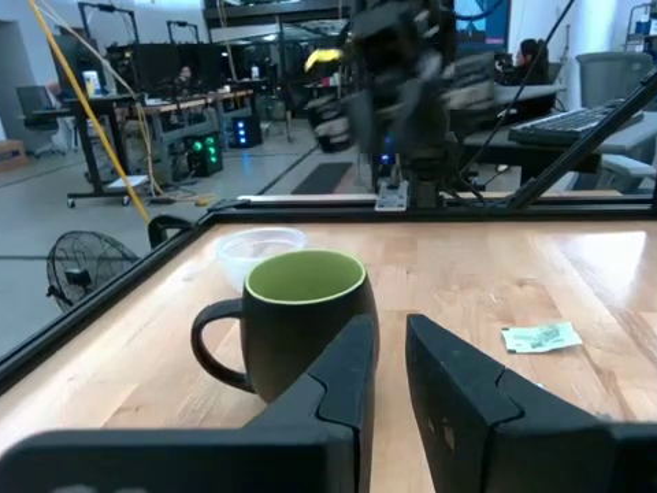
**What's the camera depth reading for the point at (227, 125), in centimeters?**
545 cm

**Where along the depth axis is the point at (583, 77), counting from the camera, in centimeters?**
176 cm

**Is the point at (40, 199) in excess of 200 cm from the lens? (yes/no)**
Yes

